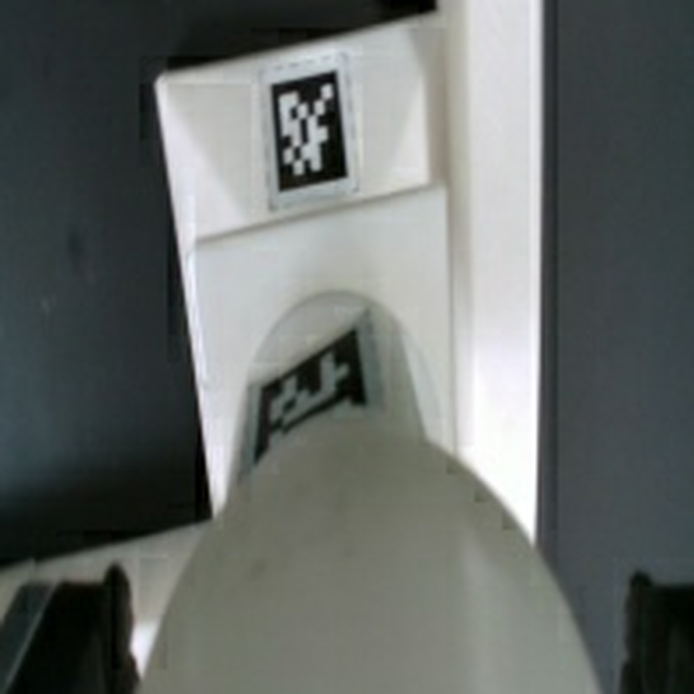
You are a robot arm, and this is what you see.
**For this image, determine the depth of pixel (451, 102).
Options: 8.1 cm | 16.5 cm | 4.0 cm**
16.5 cm

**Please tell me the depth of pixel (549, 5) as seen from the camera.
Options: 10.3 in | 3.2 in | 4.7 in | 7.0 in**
7.0 in

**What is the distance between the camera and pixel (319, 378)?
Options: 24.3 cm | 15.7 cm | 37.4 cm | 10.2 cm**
10.2 cm

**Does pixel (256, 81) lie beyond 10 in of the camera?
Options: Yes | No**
No

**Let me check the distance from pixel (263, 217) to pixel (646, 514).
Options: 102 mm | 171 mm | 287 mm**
171 mm

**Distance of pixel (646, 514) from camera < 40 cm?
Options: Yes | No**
Yes

